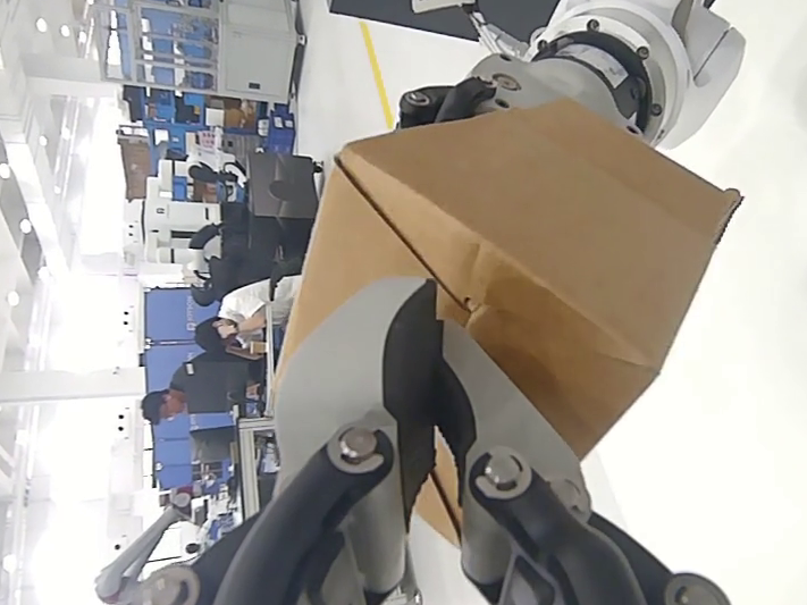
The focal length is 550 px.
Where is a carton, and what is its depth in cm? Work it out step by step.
Location: (540, 236)
Edges: (321, 202), (687, 311)
Size in pixels = sqrt((687 - 321)^2 + (311 - 202)^2) = 382 px
True size ≈ 8.9 cm
Distance = focal length * true size / size in pixels = 550 * 8.9 / 382 = 12.8 cm
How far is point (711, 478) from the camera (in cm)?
53.3
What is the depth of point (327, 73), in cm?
479.7
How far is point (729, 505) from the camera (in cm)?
51.5
